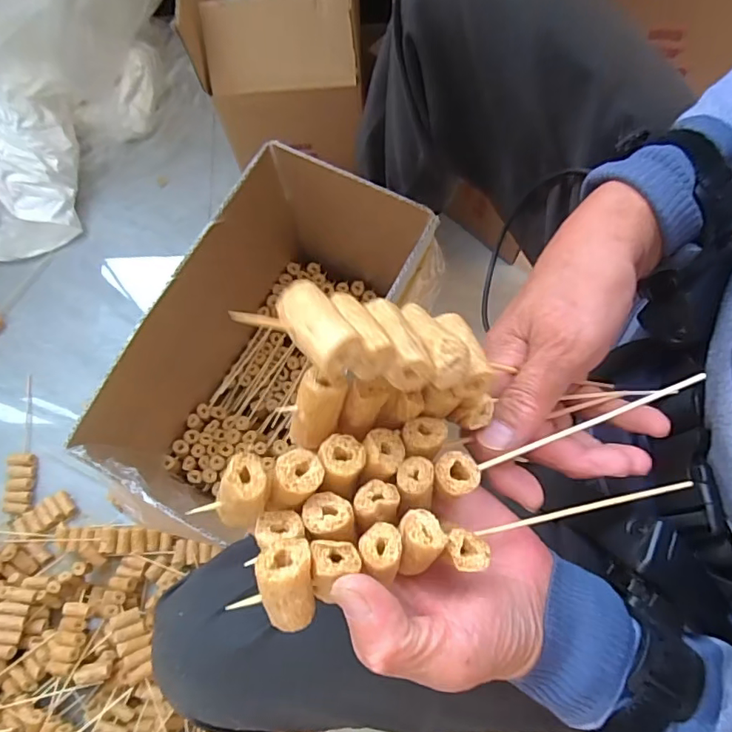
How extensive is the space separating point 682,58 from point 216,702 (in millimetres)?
772

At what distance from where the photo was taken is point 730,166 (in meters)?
0.28

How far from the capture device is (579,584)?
0.26m

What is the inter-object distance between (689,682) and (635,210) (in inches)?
8.80

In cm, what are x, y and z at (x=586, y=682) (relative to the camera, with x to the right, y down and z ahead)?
(9.9, 14.3, 22.2)

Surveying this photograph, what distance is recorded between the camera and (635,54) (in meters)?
0.40

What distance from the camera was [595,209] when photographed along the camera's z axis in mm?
273

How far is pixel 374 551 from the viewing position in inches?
7.75

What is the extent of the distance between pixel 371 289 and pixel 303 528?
56.7cm

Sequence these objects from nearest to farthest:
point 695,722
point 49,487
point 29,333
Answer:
1. point 695,722
2. point 49,487
3. point 29,333

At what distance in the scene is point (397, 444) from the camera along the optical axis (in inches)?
8.92

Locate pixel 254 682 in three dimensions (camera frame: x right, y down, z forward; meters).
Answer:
(-0.070, 0.200, 0.311)

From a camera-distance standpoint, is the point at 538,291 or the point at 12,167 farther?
the point at 12,167

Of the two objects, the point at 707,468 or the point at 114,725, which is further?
the point at 114,725

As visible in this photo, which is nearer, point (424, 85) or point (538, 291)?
point (538, 291)

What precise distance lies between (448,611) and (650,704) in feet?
0.36

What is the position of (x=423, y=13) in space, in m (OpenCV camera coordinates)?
(0.042, -0.253, 0.415)

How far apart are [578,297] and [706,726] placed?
20.6cm

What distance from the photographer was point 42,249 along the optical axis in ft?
2.96

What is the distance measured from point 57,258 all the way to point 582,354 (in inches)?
36.17

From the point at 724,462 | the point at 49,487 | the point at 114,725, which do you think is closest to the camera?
the point at 724,462

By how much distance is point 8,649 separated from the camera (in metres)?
0.66

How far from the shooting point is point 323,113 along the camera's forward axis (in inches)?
29.44
